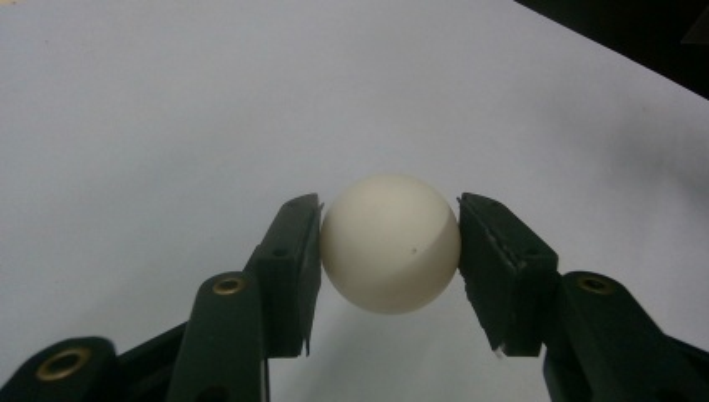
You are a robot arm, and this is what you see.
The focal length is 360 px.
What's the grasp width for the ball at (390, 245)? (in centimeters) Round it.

roughly 3 cm

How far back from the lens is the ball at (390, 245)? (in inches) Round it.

roughly 3 in

